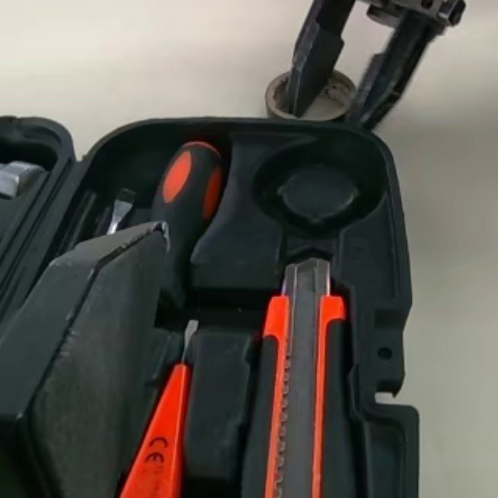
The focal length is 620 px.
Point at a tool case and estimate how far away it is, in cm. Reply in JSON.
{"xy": [14, 437], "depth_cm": 5.8}
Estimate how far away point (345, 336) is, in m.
0.217
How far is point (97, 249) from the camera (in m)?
0.085
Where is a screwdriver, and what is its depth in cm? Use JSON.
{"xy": [188, 195], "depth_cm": 26.0}
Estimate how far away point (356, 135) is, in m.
0.276
